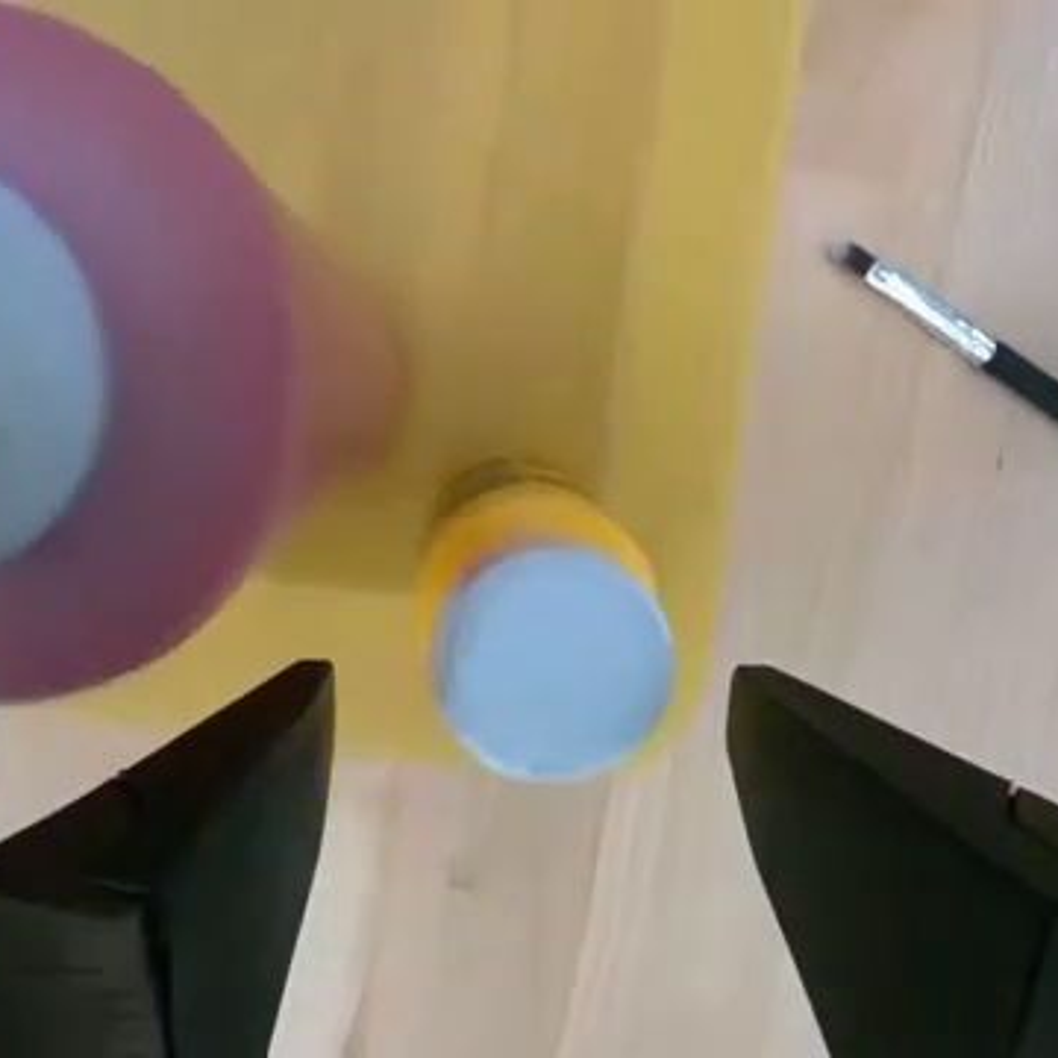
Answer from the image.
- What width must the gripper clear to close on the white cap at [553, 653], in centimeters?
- around 2.6 centimeters
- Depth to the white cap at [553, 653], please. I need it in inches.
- around 4.1 inches
